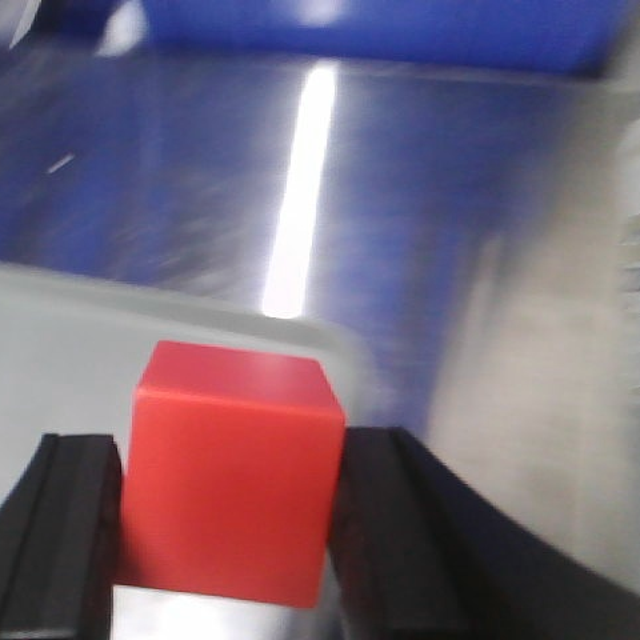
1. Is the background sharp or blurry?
Blurry
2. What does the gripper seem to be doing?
Picking up or moving a block
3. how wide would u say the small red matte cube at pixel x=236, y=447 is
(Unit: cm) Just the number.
3.1
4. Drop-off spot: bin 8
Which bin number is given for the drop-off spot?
Bin 8
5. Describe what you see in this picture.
A red block is held between two black gripper jaws, above a pale grey surface with a rounded corner. Behind it is a shiny blue area with a bright white streak of reflected light, and a blurry beige area lies to the right.
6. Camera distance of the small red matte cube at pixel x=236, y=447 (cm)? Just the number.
9.7
